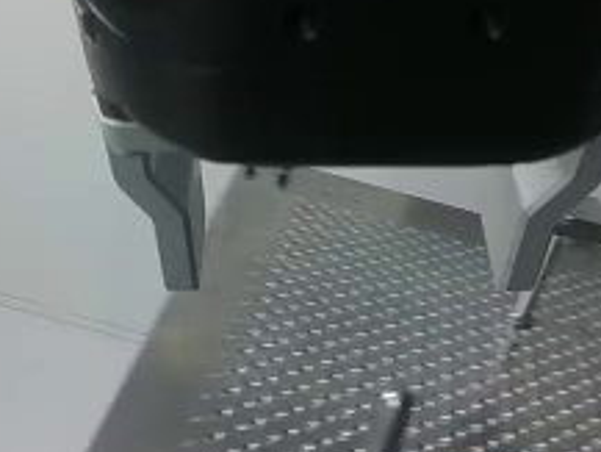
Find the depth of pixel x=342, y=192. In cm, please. The depth is 76.0 centimetres.
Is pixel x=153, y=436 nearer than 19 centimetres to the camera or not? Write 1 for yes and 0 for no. 0
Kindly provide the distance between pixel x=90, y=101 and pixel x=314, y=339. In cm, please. I get 84.6 centimetres.
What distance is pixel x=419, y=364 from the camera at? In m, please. It's 0.571 metres away.
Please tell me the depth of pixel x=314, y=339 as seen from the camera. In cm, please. It's about 56.8 centimetres away.
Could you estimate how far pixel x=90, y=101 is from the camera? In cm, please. Looks like 129.6 centimetres.
